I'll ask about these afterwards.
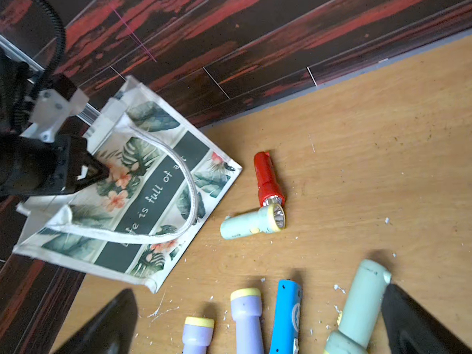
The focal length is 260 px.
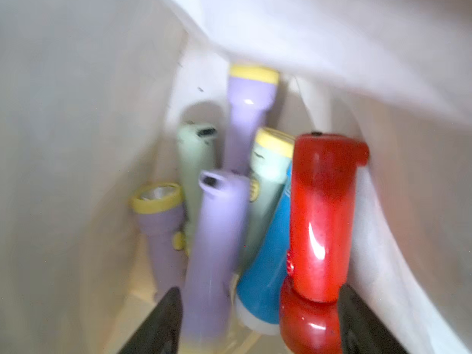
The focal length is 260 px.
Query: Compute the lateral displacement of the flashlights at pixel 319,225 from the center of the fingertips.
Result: Right 35 mm
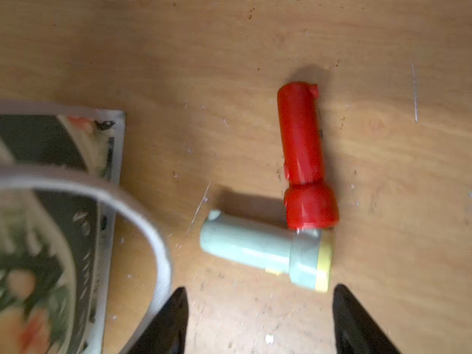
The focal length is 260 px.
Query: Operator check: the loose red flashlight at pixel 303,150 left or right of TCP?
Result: Right
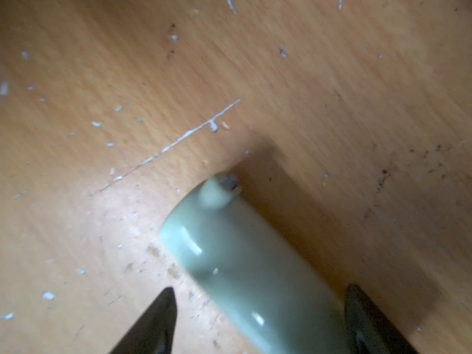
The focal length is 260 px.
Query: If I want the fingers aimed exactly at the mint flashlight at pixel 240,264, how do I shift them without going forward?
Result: Left 4 mm, then up 12 mm
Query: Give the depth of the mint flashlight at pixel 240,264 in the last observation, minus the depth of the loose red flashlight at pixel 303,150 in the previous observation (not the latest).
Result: -125 mm
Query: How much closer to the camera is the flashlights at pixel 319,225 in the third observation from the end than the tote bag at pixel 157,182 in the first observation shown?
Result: 329 mm
